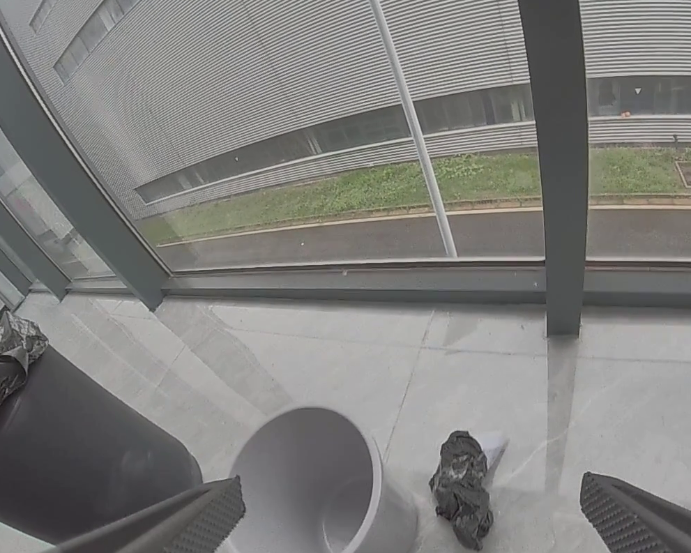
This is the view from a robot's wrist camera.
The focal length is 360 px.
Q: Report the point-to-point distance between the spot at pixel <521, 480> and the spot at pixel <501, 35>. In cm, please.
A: 70.8
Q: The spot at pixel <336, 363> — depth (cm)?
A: 82.5
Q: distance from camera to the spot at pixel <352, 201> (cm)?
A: 84.3
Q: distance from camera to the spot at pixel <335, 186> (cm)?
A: 83.2
